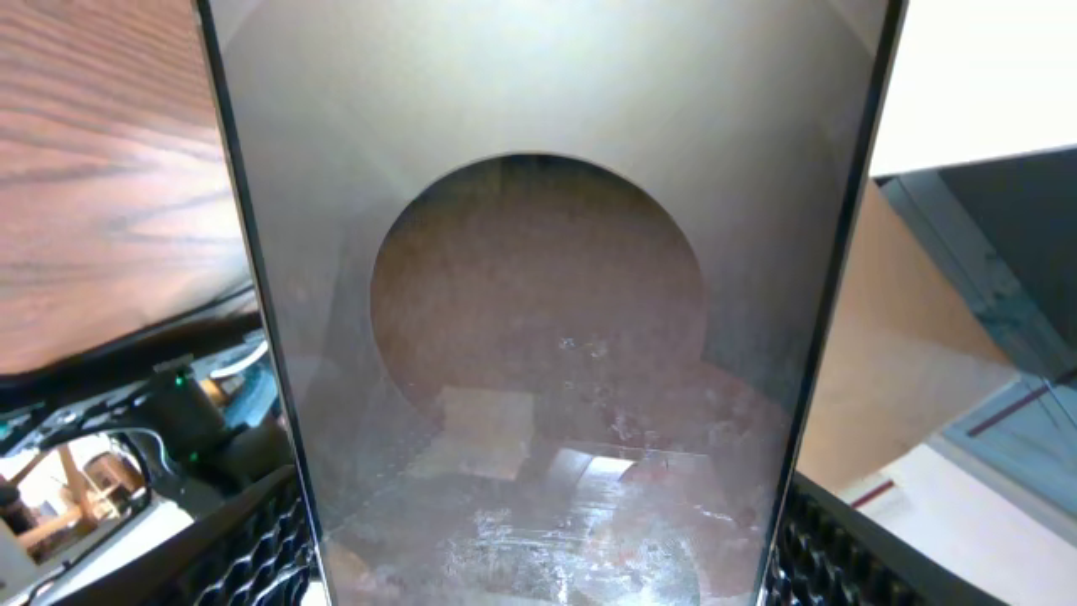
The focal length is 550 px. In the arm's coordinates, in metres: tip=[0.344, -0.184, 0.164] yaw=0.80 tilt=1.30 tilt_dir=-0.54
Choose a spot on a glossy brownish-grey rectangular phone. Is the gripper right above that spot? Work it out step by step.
Glossy brownish-grey rectangular phone: at (551, 175)
Spot straight below the gripper: (537, 496)
Error right in the picture ≈ 0.035 m
Error up in the picture ≈ 0.020 m
Picture right, in the arm's axes = (cos(yaw), sin(yaw)) = (cos(0.80), sin(0.80)) = (0.697, 0.717)
Picture up, in the arm's axes = (-sin(yaw), cos(yaw)) = (-0.717, 0.697)
Move = error right * picture right + error up * picture up = 0.035 * (0.697, 0.717) + 0.020 * (-0.717, 0.697) = (0.010, 0.039) m
New position = tip + move = (0.344, -0.184) + (0.010, 0.039) = (0.354, -0.145) m
Distance to move = sqrt(0.010^2 + 0.039^2) = 0.040 m
Lined up (within 0.02 m)? 0.040 >= 0.02, so no
